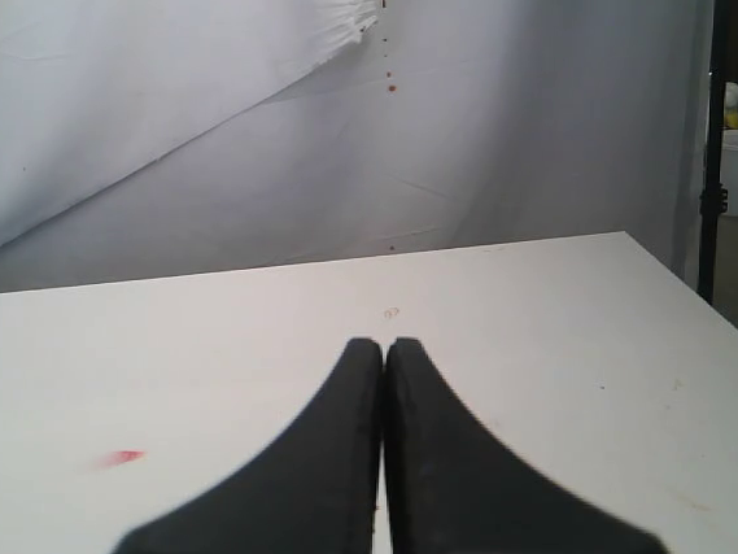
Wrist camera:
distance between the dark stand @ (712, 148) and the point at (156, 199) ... 35.4in
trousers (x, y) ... not found
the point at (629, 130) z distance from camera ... 41.7in
